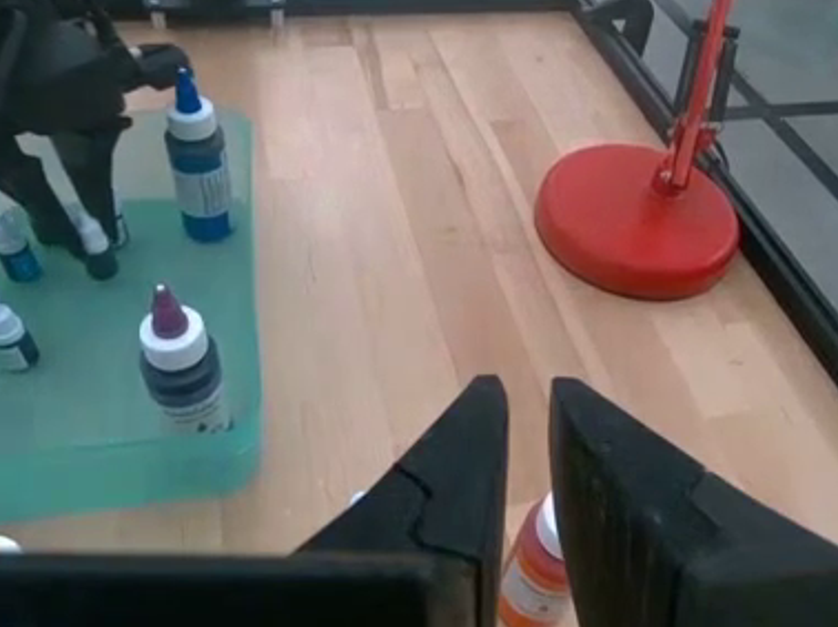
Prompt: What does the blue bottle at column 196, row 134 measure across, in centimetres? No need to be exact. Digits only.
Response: 3

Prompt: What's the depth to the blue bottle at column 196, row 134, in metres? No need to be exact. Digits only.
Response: 0.42

